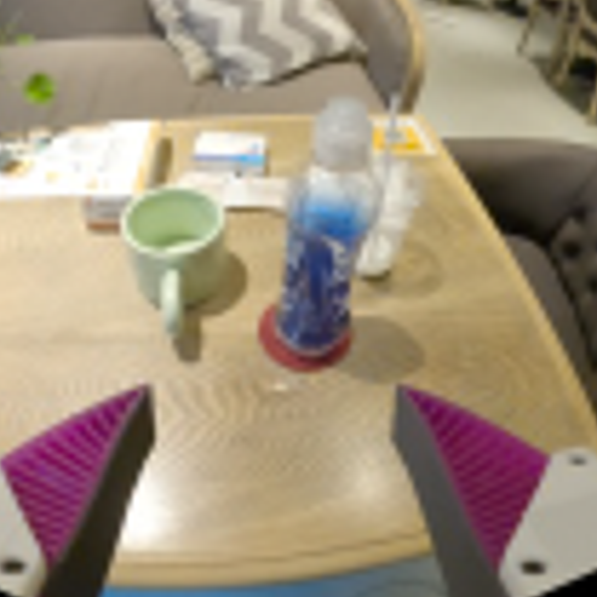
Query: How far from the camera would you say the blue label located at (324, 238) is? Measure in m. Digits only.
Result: 0.338
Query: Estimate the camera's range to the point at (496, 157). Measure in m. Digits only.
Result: 0.907
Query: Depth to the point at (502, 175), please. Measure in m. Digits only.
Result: 0.911
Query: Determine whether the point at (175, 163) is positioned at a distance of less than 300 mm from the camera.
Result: No
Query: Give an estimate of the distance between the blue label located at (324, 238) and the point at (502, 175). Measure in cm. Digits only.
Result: 71.7
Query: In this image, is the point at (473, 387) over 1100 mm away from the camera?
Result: No
